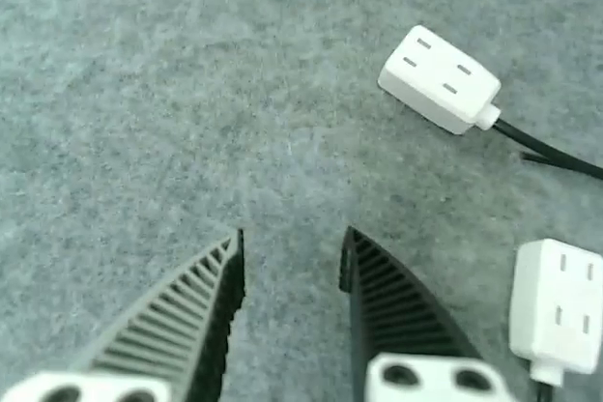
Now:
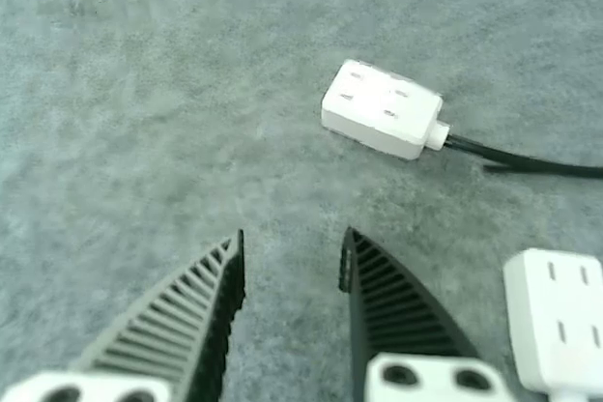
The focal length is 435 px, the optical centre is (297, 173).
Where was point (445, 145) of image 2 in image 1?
[493, 127]
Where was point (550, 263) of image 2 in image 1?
[563, 255]
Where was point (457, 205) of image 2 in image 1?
[489, 185]
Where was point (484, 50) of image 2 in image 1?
[547, 36]
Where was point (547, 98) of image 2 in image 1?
[595, 97]
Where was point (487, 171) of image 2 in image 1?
[524, 158]
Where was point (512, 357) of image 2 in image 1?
[507, 325]
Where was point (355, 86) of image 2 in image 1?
[421, 53]
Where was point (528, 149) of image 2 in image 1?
[565, 144]
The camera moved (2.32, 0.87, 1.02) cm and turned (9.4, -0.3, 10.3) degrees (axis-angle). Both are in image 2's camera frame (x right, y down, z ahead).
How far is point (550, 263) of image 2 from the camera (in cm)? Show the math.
Same point in image 1: (563, 255)
Lens distortion: small
Corrected for the turn = (563, 255) rotated by (-9.4, 0.3, -10.3) degrees = (593, 280)
Shift in x = 593 − 550 = 43 px
Pixels from centre = 593 − 297 = 296 px
Depth = (focal length × move right − pixels from centre × move ahead) ÷ shift = (435 × 2.32 − 296 × 1.02) ÷ 43 = (1009.2 − 301.92) ÷ 43 = 707.28 ÷ 43 = 16.4 cm
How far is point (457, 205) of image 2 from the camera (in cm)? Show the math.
Same point in image 1: (489, 185)
Lens distortion: small
Corrected for the turn = (489, 185) rotated by (-9.4, 0.3, -10.3) degrees = (499, 222)
Shift in x = 499 − 457 = 42 px
Pixels from centre = 499 − 297 = 202 px
Depth = (focal length × move right − pixels from centre × move ahead) ÷ shift = (435 × 2.32 − 202 × 1.02) ÷ 42 = (1009.2 − 206.04) ÷ 42 = 803.16 ÷ 42 = 19.1 cm
